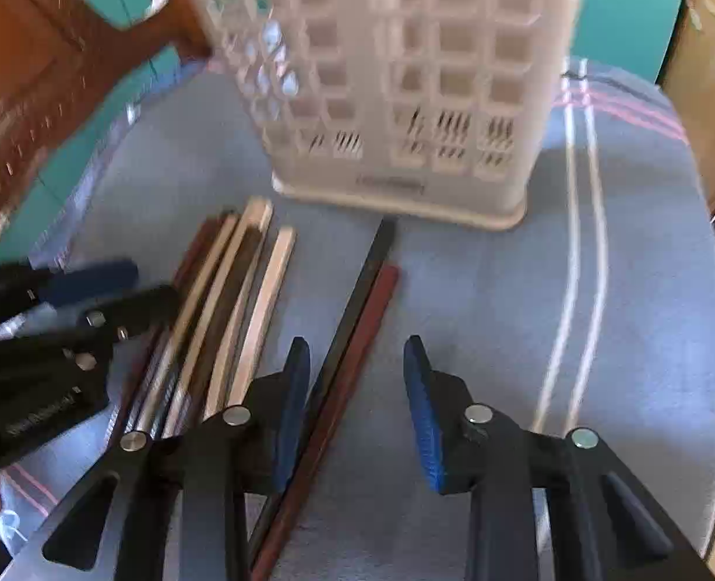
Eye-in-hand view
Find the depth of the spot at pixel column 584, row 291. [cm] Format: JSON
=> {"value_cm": 13.4}
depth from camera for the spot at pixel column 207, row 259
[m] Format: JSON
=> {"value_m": 0.169}
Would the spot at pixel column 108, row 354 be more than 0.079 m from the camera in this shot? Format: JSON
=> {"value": true}
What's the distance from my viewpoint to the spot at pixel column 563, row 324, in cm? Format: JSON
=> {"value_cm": 13.1}
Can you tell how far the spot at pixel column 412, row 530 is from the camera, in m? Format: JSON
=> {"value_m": 0.109}
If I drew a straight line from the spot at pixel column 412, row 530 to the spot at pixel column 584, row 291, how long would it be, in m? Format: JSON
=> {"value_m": 0.120}
